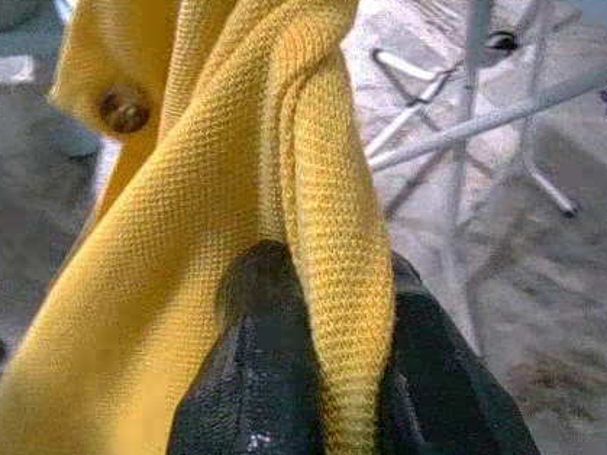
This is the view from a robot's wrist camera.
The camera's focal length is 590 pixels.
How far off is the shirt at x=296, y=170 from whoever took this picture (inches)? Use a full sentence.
The distance from the camera to the shirt at x=296, y=170 is 2.8 in.
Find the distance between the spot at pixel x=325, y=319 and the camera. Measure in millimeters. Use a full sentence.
The estimated depth of the spot at pixel x=325, y=319 from the camera is 63 mm.
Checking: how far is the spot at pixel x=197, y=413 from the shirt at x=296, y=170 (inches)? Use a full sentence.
A string stretched from the spot at pixel x=197, y=413 to the shirt at x=296, y=170 would measure 1.2 in.
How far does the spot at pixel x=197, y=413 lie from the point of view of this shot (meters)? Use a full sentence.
The estimated depth of the spot at pixel x=197, y=413 from the camera is 0.057 m.
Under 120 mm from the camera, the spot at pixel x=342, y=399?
Yes
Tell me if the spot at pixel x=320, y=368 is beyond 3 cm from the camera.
Yes
